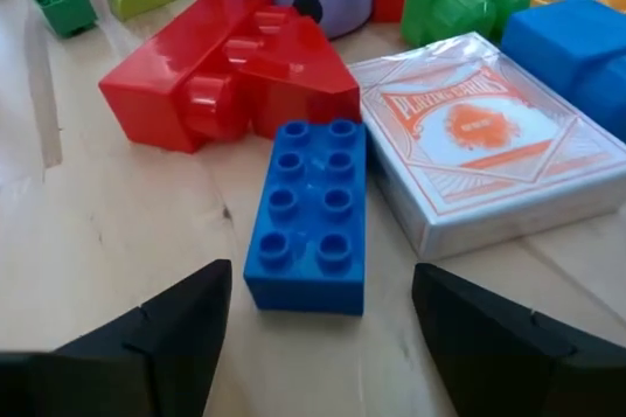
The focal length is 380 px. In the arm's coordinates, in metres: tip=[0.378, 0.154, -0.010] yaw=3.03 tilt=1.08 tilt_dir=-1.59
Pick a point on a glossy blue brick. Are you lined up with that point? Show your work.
Glossy blue brick: at (308, 217)
Where the gripper would land, going straight down: (324, 277)
Gap right in the picture ≈ -0.003 m
Gap up in the picture ≈ 0.014 m
Picture right, in the arm's axes = (cos(yaw), sin(yaw)) = (cos(3.03), sin(3.03)) = (-0.994, 0.111)
Picture up, in the arm's axes = (-sin(yaw), cos(yaw)) = (-0.111, -0.994)
Move = gap right × picture right + gap up × picture up = -0.003 × (-0.994, 0.111) + 0.014 × (-0.111, -0.994) = (0.001, -0.014) m
Target = tip + move = (0.378, 0.154) + (0.001, -0.014) = (0.379, 0.140) m
Distance to move = √(0.001² + (-0.014)²) = 0.014 m
Lined up (within 0.02 m)? 0.014 < 0.02, so yes
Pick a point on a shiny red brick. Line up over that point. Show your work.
Shiny red brick: at (223, 70)
Where the gripper would land, going straight down: (324, 277)
Gap right in the picture ≈ -0.037 m
Gap up in the picture ≈ 0.097 m
Picture right, in the arm's axes = (cos(yaw), sin(yaw)) = (cos(3.03), sin(3.03)) = (-0.994, 0.111)
Picture up, in the arm's axes = (-sin(yaw), cos(yaw)) = (-0.111, -0.994)
Move = gap right × picture right + gap up × picture up = -0.037 × (-0.994, 0.111) + 0.097 × (-0.111, -0.994) = (0.026, -0.101) m
Target = tip + move = (0.378, 0.154) + (0.026, -0.101) = (0.404, 0.053) m
Distance to move = √(0.026² + (-0.101)²) = 0.104 m
Lined up before the move (within 0.02 m)? 0.104 ≥ 0.02, so no
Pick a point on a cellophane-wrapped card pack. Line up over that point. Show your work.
Cellophane-wrapped card pack: at (492, 136)
Where the gripper would land, going straight down: (324, 277)
Gap right in the picture ≈ 0.058 m
Gap up in the picture ≈ 0.042 m
Picture right, in the arm's axes = (cos(yaw), sin(yaw)) = (cos(3.03), sin(3.03)) = (-0.994, 0.111)
Picture up, in the arm's axes = (-sin(yaw), cos(yaw)) = (-0.111, -0.994)
Move = gap right × picture right + gap up × picture up = 0.058 × (-0.994, 0.111) + 0.042 × (-0.111, -0.994) = (-0.062, -0.035) m
Target = tip + move = (0.378, 0.154) + (-0.062, -0.035) = (0.316, 0.119) m
Distance to move = √((-0.062)² + (-0.035)²) = 0.071 m
Lined up before the move (within 0.02 m)? 0.071 ≥ 0.02, so no
